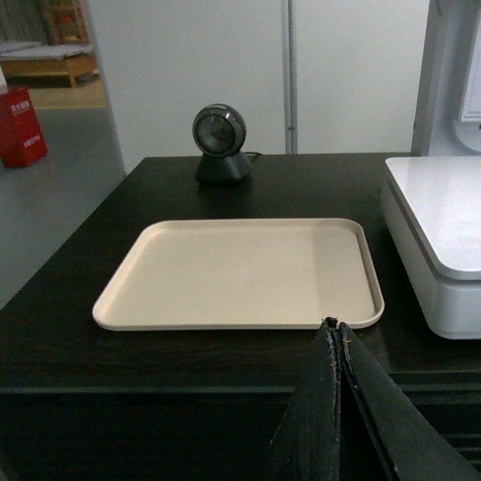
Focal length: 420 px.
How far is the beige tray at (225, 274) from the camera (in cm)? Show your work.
True span ~ 30.0 cm
Opposite edges: (113, 275), (373, 273)
Apparent span = sqrt((373 - 113)**2 + (275 - 273)**2) = 260 px
Distance = focal length * true span / apparent span = 420 * 30.0 / 260 = 48.5 cm
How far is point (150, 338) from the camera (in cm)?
41.2
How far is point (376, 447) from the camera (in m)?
0.068
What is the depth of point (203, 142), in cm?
71.7
